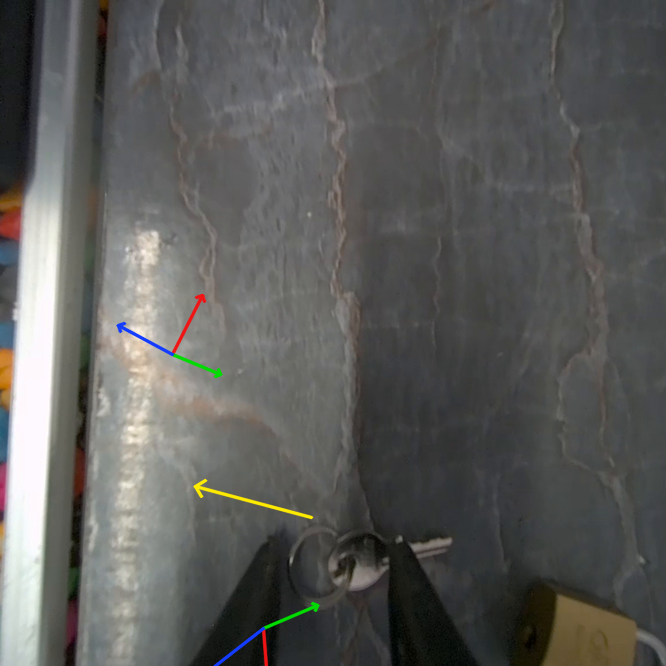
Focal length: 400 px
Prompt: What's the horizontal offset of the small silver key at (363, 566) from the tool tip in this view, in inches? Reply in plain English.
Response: 0.4 in right, more or less.

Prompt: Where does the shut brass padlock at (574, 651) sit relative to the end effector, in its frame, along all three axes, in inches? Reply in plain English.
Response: Should be 2.4 in right, 0.8 in down and 0.3 in back.

